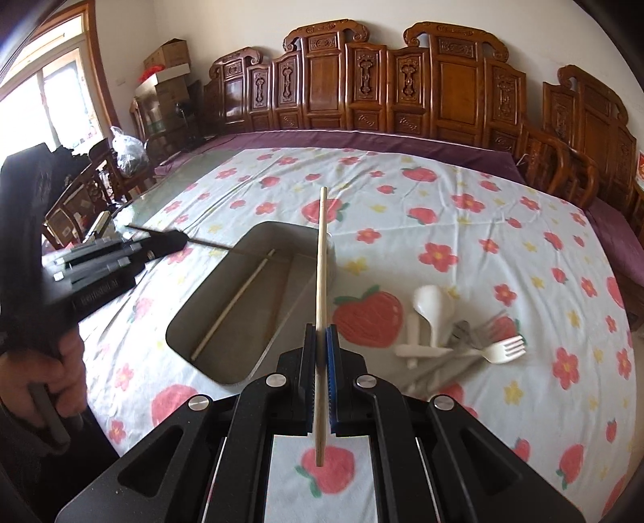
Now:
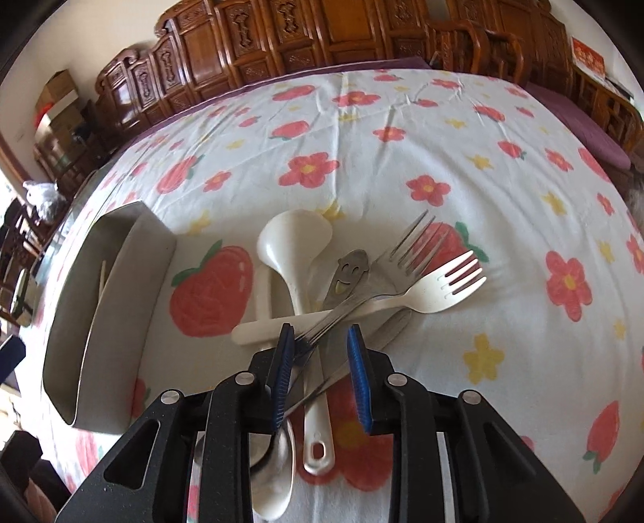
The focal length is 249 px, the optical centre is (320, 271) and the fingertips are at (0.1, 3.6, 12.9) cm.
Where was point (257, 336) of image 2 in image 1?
[410, 353]
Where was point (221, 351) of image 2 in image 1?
[378, 357]
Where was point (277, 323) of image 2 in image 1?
[422, 348]
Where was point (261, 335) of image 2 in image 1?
[413, 353]
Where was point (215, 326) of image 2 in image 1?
[374, 341]
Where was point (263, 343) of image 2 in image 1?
[411, 358]
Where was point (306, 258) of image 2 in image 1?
[443, 317]
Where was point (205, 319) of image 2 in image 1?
[364, 334]
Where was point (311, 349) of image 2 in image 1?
[437, 367]
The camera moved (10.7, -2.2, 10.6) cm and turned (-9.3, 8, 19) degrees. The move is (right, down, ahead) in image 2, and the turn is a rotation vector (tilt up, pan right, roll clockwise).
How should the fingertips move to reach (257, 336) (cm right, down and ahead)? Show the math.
Match in image 1: (410, 353)
Lens distortion: too large to triangulate
Estimated depth: about 13.5 cm
Right of the camera: about -3.6 cm
Down from the camera: about 3.7 cm
Offset = (right, down, depth) - fingertips = (-3.6, 3.7, 13.5) - (0.1, 3.6, 12.9) = (-3.7, 0.1, 0.6) cm
Would the fingertips close on that exact spot? maybe
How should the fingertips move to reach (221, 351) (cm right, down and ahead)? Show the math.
Match in image 1: (378, 357)
Lens distortion: too large to triangulate
Estimated depth: about 14.7 cm
Right of the camera: about -6.4 cm
Down from the camera: about 5.2 cm
Offset = (right, down, depth) - fingertips = (-6.4, 5.2, 14.7) - (0.1, 3.6, 12.9) = (-6.5, 1.6, 1.8) cm
Would the fingertips close on that exact spot? no
